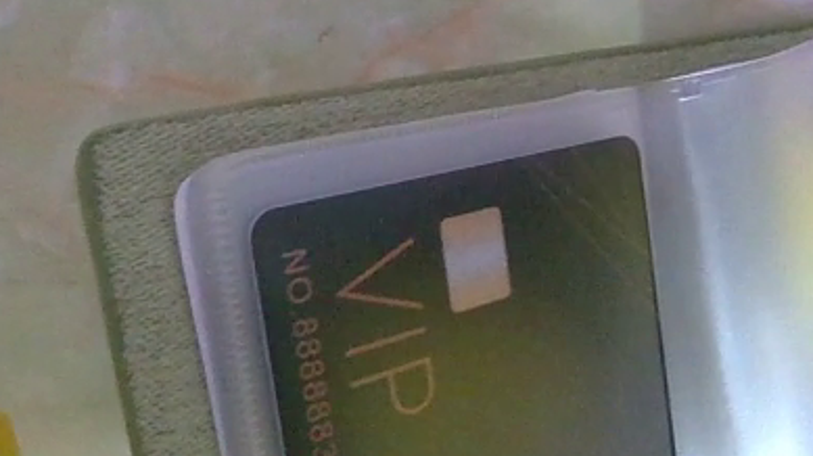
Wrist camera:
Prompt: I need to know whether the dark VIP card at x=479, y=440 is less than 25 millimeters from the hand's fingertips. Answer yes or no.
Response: yes

